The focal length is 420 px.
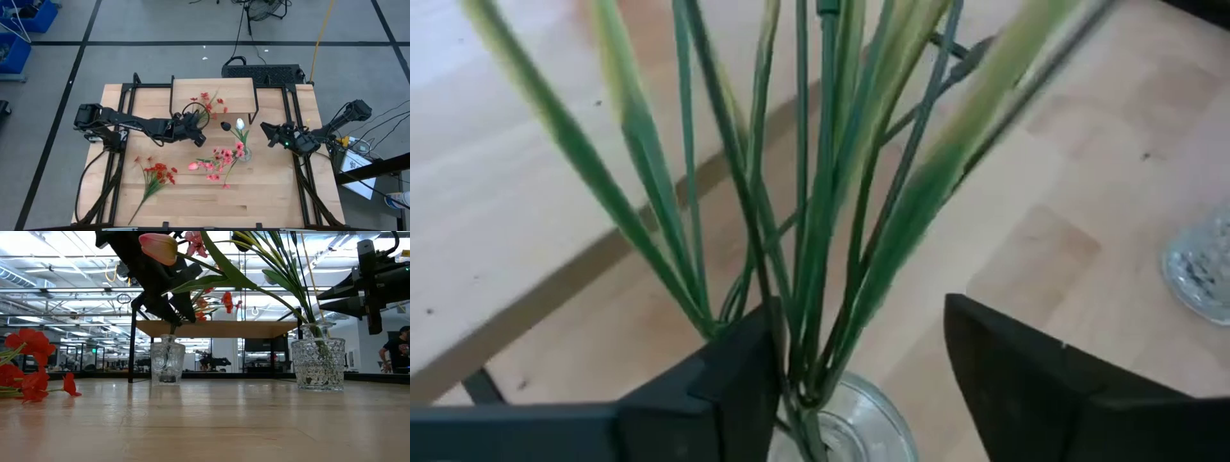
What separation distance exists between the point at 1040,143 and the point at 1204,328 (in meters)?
0.150

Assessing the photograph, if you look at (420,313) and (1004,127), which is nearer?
(420,313)

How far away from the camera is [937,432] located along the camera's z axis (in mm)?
209

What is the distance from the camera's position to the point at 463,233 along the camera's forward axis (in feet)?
0.296

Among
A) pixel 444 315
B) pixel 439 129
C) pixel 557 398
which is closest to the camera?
pixel 444 315

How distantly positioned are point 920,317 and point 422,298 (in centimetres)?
20.8

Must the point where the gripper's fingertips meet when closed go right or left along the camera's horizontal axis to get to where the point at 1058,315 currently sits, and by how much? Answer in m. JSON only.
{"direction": "right", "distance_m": 0.127}

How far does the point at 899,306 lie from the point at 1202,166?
0.251 m

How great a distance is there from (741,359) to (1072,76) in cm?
37.3

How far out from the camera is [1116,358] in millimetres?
229

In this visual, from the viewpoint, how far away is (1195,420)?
1.62 inches

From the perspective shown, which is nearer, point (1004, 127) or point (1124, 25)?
point (1004, 127)

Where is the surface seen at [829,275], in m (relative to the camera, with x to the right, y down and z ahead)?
(0.004, 0.023, 0.248)

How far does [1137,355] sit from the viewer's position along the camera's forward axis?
23.0cm

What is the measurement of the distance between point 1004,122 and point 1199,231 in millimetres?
144

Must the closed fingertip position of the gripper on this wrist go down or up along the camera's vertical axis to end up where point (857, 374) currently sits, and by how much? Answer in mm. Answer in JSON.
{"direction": "down", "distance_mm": 54}

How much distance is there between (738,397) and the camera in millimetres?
67

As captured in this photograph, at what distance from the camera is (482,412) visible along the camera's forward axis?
1.40 inches

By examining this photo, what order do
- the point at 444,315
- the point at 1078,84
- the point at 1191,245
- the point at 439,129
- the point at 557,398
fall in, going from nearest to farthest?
the point at 444,315
the point at 439,129
the point at 557,398
the point at 1191,245
the point at 1078,84

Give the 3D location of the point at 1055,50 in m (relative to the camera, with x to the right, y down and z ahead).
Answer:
(0.196, -0.156, 0.345)

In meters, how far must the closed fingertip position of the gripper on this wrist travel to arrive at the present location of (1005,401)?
0.042

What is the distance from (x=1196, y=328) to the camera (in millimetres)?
238

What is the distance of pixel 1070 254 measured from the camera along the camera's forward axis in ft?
0.849

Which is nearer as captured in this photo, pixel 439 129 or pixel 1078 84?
pixel 439 129

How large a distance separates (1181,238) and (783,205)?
0.849 feet

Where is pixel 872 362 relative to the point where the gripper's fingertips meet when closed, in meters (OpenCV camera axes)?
(0.017, 0.049, 0.115)

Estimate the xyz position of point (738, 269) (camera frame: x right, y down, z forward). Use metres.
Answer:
(-0.051, 0.020, 0.248)
